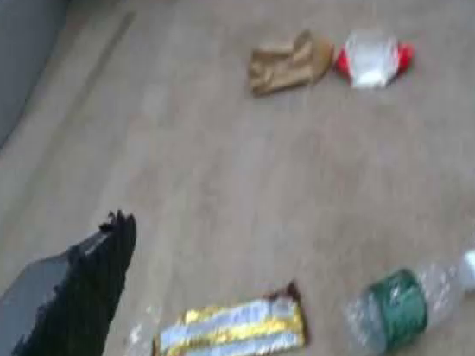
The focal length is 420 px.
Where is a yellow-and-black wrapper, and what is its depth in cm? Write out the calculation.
Pixel: (212, 337)
Opposite edges: (153, 352), (302, 313)
Size in the image = sqrt((302 - 153)**2 + (352 - 313)**2) = 154 px
True size ~ 19.9 cm
Distance = focal length * true size / size in the image = 420 * 19.9 / 154 = 54.3 cm
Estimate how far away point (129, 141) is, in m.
0.874
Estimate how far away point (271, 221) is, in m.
0.654
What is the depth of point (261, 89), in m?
0.860
